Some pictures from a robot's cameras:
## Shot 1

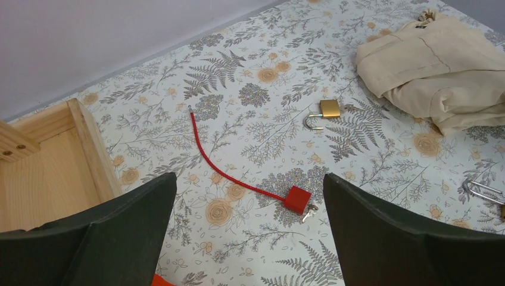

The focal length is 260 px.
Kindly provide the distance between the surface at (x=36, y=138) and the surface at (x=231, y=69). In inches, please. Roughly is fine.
14 inches.

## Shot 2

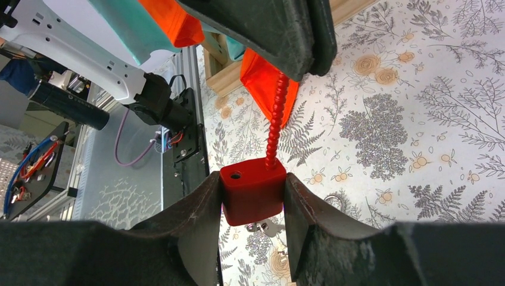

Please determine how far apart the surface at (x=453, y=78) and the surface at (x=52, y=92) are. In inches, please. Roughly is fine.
37 inches.

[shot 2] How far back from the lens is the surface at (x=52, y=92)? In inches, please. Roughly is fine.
29 inches.

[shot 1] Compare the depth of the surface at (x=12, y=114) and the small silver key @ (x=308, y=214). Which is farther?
The surface at (x=12, y=114).

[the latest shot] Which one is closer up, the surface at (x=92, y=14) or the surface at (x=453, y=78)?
The surface at (x=453, y=78).

